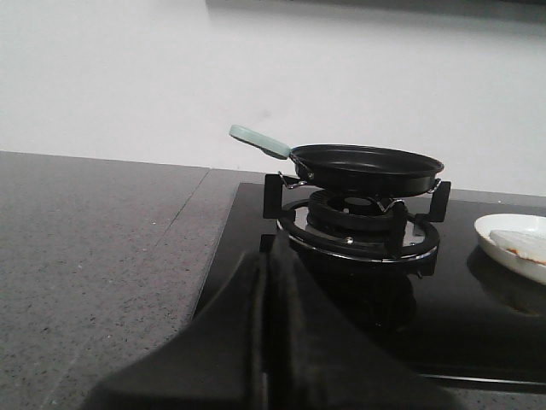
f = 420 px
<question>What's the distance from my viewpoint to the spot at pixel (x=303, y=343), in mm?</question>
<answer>73 millimeters</answer>
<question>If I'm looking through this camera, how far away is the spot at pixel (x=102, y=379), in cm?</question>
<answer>22.7 centimeters</answer>
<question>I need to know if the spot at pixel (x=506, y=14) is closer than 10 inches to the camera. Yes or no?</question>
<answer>no</answer>
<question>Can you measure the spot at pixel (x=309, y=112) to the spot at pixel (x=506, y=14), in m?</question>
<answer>0.348 meters</answer>
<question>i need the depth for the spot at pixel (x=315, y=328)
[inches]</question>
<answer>3.1 inches</answer>
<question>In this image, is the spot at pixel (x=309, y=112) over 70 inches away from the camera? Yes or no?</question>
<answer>no</answer>
